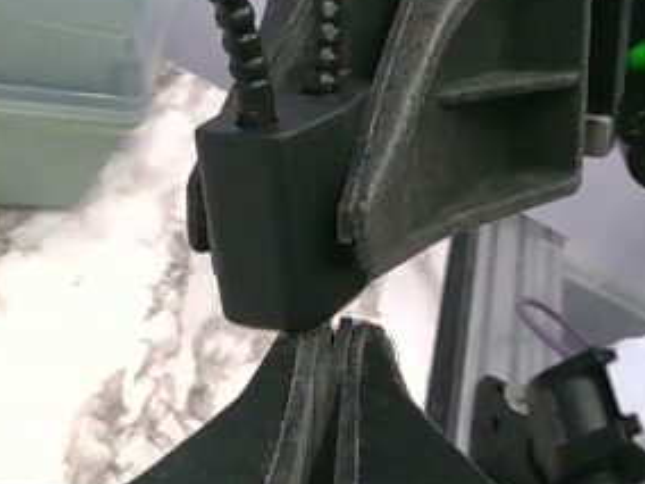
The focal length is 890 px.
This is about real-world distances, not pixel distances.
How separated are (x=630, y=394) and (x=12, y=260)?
1.267ft

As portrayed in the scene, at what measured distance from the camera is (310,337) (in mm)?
131

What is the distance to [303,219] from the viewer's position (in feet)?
0.416

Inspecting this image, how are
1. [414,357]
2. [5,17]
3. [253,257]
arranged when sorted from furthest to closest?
[414,357], [5,17], [253,257]

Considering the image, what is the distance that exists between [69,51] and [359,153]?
40.8cm

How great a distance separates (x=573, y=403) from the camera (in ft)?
1.739

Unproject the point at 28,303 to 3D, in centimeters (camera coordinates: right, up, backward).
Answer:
(-17.9, -3.7, -55.7)

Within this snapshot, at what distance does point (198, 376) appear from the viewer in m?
0.580

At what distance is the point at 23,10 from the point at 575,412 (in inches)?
15.12

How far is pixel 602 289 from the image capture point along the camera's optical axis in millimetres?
832

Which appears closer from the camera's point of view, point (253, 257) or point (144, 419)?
point (253, 257)

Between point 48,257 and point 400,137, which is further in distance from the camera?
point 48,257

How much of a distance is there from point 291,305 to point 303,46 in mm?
48

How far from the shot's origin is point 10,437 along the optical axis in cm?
50.2

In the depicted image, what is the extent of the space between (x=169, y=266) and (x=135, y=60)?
0.155 meters

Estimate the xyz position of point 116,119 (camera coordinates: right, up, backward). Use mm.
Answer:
(-120, 72, -531)

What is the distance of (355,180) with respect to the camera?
13.2cm

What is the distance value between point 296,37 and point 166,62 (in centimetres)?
62.6

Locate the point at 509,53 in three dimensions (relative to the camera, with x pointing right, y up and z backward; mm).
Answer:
(39, 39, -183)

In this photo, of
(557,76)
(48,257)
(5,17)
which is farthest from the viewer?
(48,257)

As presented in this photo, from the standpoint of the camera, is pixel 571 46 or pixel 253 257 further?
pixel 571 46

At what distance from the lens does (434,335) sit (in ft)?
2.301

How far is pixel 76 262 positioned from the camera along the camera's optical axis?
592 millimetres
